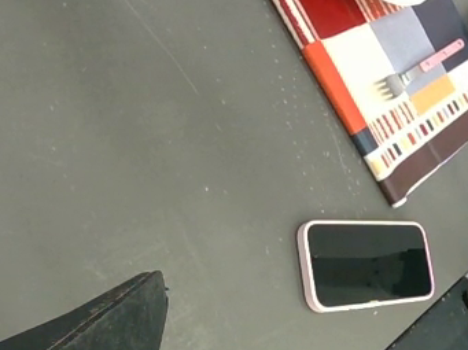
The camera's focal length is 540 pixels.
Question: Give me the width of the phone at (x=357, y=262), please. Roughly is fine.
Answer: About 3 inches.

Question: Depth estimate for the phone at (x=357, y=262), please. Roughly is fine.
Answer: The phone at (x=357, y=262) sits about 18 inches away.

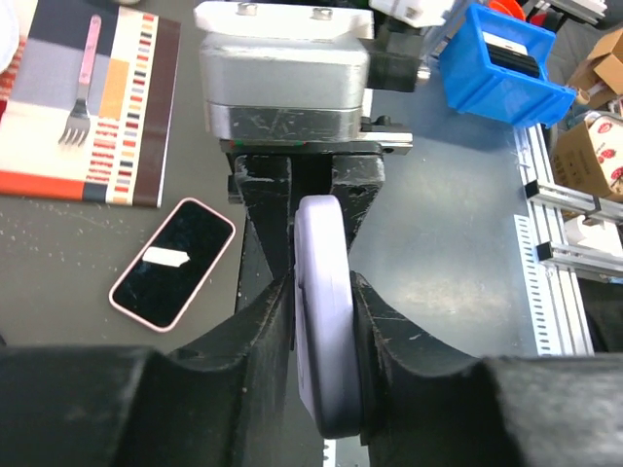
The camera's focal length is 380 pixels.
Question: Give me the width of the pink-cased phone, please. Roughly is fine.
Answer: About 3 inches.

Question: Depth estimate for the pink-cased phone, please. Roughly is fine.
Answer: The pink-cased phone sits about 15 inches away.

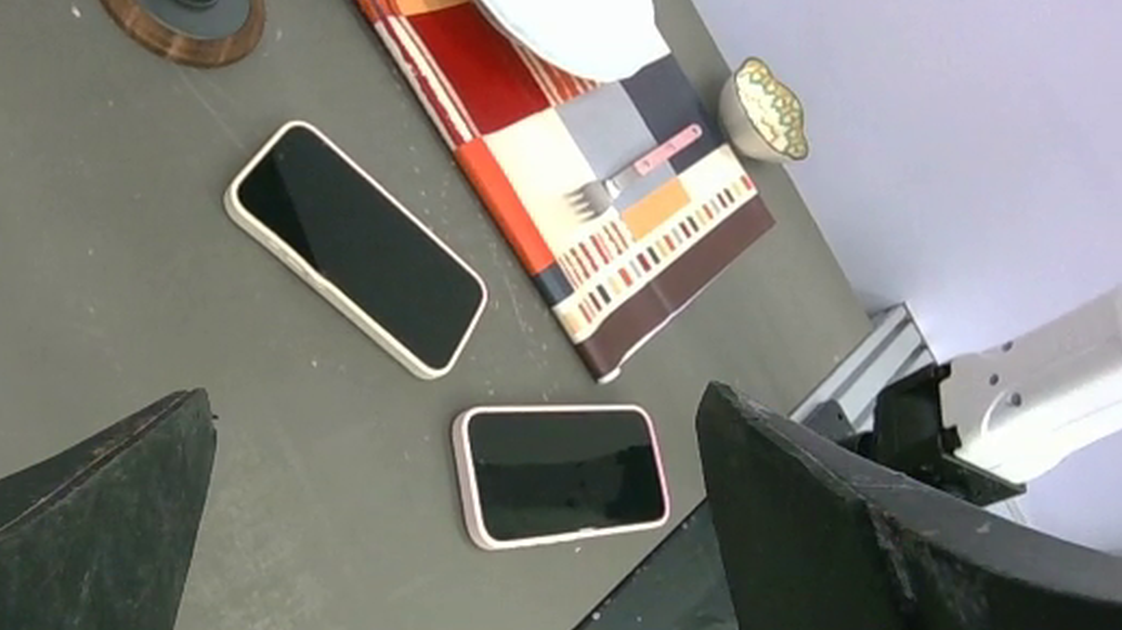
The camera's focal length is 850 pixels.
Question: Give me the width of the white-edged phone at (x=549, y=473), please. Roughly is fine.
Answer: About 3 inches.

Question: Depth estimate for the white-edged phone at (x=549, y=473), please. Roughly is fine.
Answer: The white-edged phone at (x=549, y=473) sits about 19 inches away.

